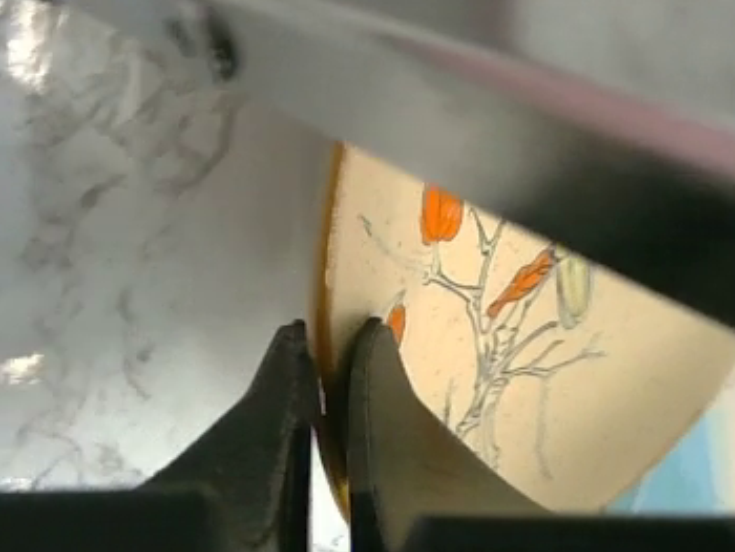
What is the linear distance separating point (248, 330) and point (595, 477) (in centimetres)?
13.2

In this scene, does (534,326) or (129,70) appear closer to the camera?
(129,70)

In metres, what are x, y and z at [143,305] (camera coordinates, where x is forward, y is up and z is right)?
(0.144, -0.005, -0.039)

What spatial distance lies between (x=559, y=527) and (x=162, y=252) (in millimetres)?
117

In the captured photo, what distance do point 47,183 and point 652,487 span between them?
24.7cm

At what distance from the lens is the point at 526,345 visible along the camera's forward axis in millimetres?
194

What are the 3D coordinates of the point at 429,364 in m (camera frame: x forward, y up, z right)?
(0.172, -0.018, 0.013)

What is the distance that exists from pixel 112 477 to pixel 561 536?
13.7cm

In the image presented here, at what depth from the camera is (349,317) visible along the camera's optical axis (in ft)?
0.478

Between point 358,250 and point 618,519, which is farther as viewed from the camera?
point 358,250

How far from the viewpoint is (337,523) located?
109 millimetres

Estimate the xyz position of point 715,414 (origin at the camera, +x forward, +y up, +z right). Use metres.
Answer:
(0.308, -0.051, 0.128)

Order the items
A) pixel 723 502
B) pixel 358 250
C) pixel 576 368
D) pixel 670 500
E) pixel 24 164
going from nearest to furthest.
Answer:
pixel 24 164
pixel 358 250
pixel 576 368
pixel 670 500
pixel 723 502

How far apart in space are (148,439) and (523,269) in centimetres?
8.7

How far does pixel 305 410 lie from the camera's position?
104 millimetres

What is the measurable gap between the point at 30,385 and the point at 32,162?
0.129 feet

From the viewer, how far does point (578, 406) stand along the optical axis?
0.732 ft

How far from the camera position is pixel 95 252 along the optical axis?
0.134 meters

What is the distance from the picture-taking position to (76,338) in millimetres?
139

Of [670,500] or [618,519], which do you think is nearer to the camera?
[618,519]

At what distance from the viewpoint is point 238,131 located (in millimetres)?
141

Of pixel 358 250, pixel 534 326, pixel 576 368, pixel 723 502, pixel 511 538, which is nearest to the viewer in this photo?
pixel 511 538

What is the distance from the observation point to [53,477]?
14.8cm
